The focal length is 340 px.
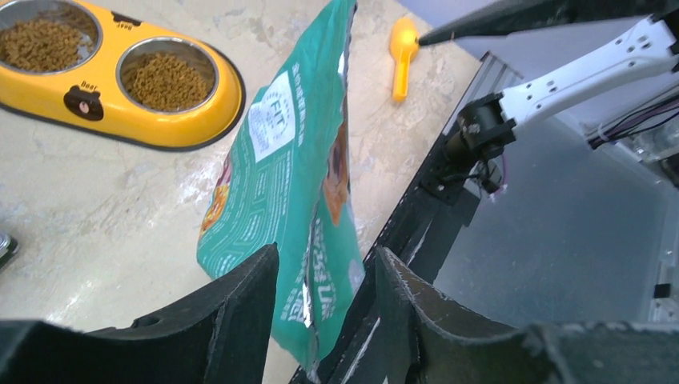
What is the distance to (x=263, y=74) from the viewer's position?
60.3 cm

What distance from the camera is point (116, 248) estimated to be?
450 millimetres

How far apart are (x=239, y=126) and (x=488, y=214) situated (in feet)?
1.506

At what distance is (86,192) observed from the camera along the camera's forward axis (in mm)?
464

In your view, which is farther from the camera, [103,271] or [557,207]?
[557,207]

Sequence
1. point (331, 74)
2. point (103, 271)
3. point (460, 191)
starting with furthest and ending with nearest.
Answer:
point (460, 191)
point (103, 271)
point (331, 74)

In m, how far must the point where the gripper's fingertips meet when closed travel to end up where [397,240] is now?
0.422

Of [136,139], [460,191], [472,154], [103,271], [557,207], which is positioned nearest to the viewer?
[103,271]

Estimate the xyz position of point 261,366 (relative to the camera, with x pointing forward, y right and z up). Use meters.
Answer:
(0.115, -0.028, -0.058)

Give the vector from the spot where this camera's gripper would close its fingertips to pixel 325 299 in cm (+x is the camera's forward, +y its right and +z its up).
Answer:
(5.3, -0.3, -3.7)

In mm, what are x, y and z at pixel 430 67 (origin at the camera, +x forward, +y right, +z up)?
(716, 178, 266)

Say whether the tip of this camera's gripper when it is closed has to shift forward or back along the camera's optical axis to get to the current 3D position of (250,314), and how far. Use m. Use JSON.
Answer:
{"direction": "back", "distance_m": 0.049}

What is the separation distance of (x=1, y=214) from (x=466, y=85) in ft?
2.611

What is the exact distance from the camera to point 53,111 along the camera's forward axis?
1.552 ft

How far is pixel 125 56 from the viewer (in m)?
0.498

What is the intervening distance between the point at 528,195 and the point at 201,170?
58.6 centimetres

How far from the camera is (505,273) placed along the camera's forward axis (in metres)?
0.585

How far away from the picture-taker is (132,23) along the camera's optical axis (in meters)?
0.521

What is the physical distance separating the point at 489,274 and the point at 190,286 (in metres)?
0.465

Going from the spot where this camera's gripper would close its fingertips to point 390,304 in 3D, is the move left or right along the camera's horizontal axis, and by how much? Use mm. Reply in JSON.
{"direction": "right", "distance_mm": 22}

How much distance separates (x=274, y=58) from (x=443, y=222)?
419mm

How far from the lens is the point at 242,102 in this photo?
0.571 meters

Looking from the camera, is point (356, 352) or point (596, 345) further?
point (356, 352)

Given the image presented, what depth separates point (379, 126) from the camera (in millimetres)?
630

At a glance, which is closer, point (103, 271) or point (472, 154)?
point (103, 271)

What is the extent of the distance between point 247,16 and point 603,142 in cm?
78.1

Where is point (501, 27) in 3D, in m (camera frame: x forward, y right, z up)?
(0.201, 0.092, 0.099)
